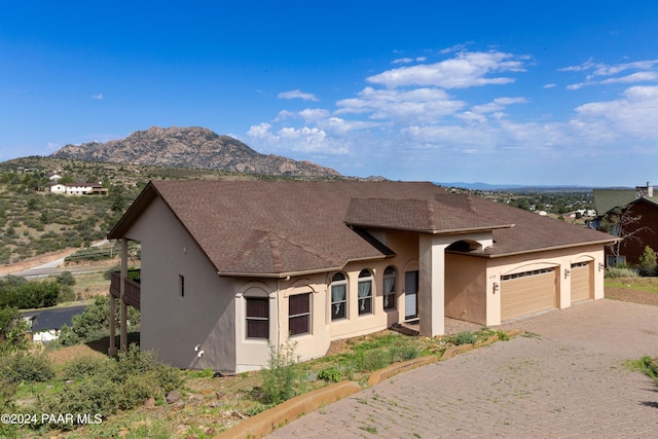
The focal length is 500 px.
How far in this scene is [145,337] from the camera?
62.1 feet

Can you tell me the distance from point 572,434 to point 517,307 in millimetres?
11516

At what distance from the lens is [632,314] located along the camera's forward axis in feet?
65.5

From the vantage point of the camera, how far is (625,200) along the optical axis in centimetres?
4003

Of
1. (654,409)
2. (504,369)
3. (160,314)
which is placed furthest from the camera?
(160,314)

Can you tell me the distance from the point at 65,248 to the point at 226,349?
56746mm

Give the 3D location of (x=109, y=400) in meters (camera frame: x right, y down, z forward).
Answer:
(-4.18, 3.45, 9.47)

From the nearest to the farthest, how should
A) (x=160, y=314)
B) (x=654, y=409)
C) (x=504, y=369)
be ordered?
(x=654, y=409) → (x=504, y=369) → (x=160, y=314)

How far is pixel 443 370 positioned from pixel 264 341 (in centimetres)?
510

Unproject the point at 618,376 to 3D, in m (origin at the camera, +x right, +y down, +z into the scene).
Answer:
(6.85, 3.72, 11.77)

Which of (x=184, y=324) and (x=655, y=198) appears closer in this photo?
(x=184, y=324)

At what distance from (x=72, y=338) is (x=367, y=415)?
23.5 metres

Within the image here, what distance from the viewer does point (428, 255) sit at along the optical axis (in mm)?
15859

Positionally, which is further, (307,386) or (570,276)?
(570,276)

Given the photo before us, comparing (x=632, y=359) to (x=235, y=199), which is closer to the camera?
(x=632, y=359)

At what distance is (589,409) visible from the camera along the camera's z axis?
9.27 meters

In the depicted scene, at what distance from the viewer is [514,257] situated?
18.5 m

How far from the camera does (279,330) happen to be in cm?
1401

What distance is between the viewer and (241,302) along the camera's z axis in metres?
14.1

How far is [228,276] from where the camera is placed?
13.9 m

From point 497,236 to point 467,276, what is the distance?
7.06ft

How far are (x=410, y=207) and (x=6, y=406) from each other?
12633mm

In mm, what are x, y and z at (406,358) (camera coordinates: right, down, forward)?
(1938, 3465, 12406)
